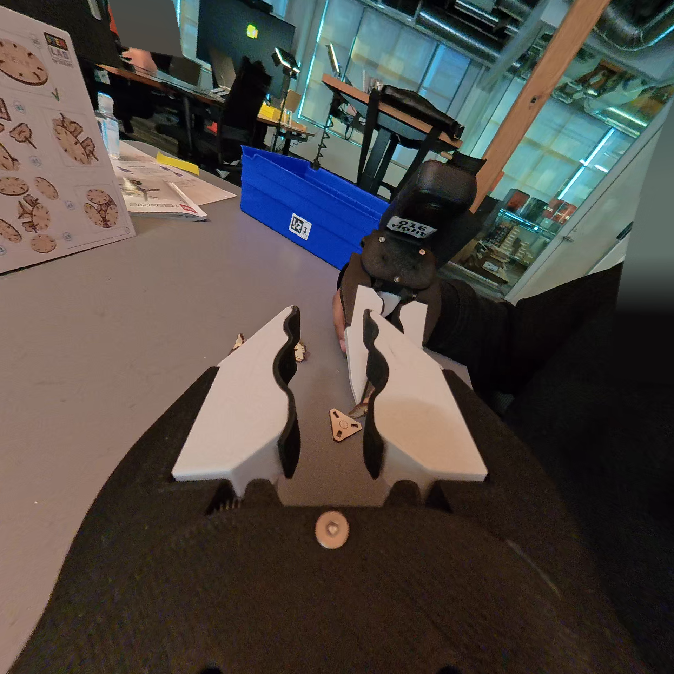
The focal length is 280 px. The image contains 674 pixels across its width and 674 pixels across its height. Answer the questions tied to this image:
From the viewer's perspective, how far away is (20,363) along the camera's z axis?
17.4 cm

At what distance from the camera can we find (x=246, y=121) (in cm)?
213.4

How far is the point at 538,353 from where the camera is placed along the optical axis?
35.2 cm

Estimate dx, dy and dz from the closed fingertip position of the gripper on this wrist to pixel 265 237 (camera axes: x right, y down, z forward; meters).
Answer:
(-0.120, -0.152, 0.321)

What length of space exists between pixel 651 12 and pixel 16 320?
4.618 m

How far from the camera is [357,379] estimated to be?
22.8cm

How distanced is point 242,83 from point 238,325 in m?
2.272

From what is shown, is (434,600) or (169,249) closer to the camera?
(434,600)

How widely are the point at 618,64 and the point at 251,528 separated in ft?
15.770

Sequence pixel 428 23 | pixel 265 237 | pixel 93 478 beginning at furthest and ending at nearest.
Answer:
pixel 428 23 > pixel 265 237 > pixel 93 478

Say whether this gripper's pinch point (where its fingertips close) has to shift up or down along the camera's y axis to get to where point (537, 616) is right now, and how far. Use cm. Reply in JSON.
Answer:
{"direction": "down", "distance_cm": 5.5}

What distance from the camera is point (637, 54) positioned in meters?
2.712

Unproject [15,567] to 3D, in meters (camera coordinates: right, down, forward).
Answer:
(-0.129, 0.093, 0.114)

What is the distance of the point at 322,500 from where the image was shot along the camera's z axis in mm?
179

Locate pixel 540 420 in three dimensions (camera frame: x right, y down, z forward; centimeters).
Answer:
(19.8, 8.2, 27.6)

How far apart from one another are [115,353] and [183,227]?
0.253 m

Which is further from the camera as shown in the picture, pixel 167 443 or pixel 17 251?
pixel 17 251

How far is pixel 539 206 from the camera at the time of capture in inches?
179.30

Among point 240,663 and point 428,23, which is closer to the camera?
point 240,663

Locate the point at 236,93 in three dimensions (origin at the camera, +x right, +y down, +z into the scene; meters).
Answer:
(-0.646, -1.567, 1.823)

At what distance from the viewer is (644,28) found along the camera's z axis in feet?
7.988

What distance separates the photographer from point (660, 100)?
3.192 m

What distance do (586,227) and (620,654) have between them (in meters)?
4.091

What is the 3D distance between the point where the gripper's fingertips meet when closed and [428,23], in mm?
6805

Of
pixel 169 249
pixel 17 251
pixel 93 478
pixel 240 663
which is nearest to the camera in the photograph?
pixel 240 663

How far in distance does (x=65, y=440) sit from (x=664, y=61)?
4.936 meters

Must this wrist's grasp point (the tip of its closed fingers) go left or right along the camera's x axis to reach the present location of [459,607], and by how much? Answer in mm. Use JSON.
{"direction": "right", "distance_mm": 18}
